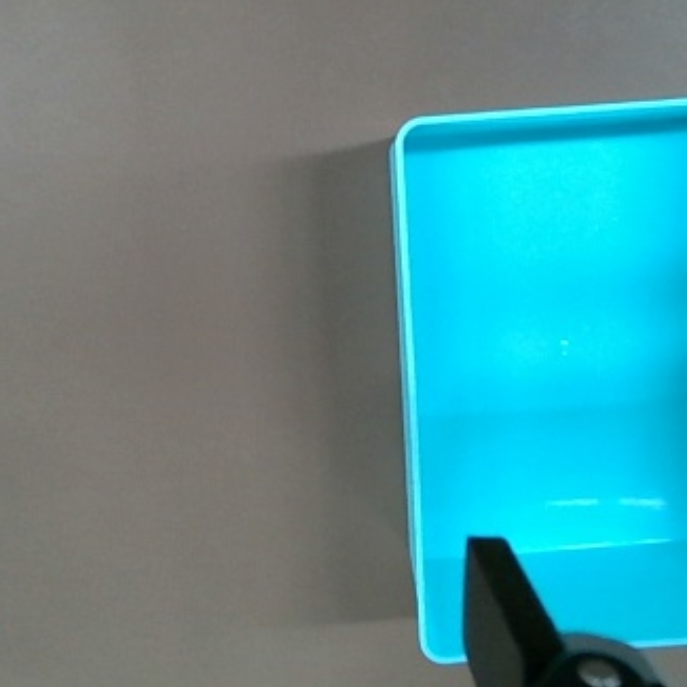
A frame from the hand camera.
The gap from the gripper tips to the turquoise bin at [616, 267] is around 43.9 centimeters.
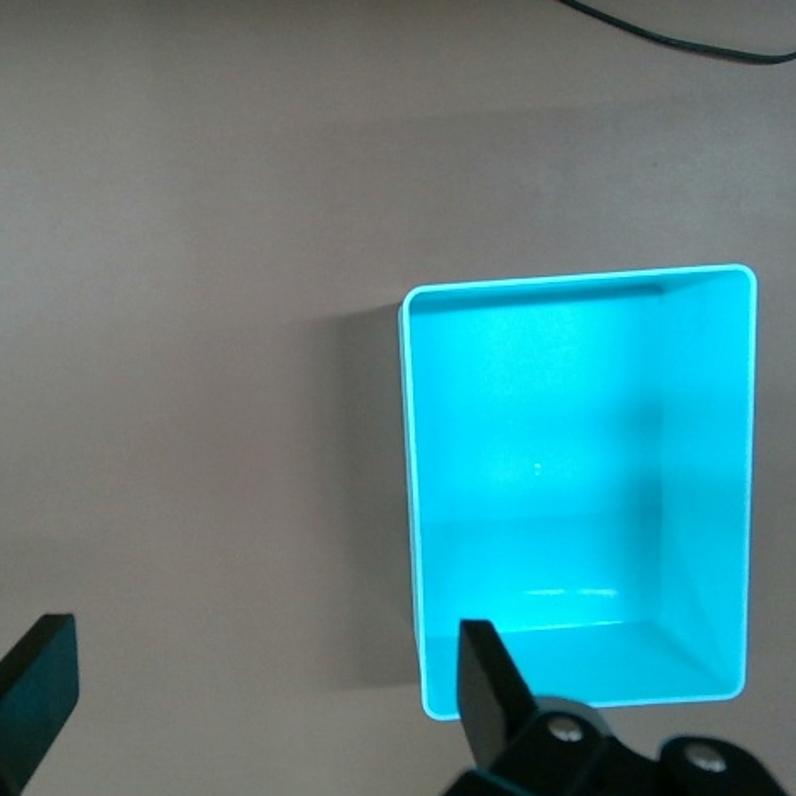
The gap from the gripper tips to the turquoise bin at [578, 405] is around 43.9 centimeters.
